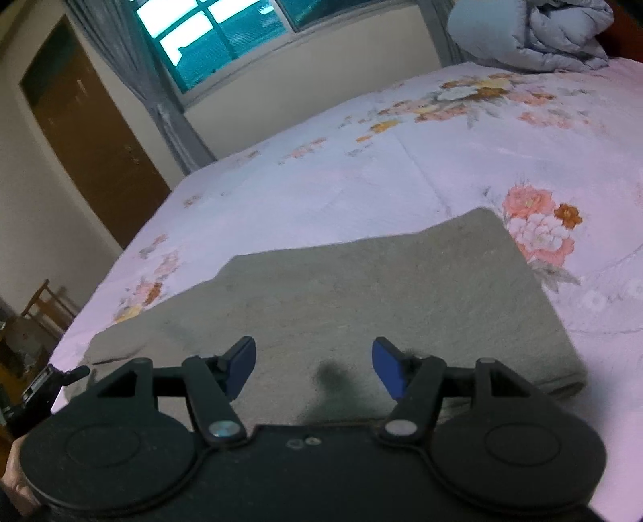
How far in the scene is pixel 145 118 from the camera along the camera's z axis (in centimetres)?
156.0

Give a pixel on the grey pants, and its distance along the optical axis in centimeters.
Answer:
[362,297], 25.5 centimeters

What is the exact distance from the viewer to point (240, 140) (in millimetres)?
1686

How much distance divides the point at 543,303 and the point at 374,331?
13.0 cm

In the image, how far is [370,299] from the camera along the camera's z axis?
25.0 centimetres

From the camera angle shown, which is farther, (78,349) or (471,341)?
(78,349)

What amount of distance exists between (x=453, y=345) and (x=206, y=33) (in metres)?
2.093

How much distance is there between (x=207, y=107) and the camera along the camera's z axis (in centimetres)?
156.7

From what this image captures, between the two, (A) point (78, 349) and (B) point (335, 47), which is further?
(B) point (335, 47)

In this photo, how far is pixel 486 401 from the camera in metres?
0.062

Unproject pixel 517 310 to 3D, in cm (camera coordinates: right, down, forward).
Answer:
(13.8, 2.4, 17.4)

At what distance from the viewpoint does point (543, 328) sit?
0.154m

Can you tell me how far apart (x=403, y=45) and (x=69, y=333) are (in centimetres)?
198.1

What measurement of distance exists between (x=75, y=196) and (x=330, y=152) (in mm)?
2532

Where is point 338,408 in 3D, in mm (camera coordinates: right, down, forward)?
(14, 89, 187)

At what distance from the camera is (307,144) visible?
2.466ft

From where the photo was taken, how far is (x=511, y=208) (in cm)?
24.4

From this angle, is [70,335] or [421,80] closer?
[70,335]
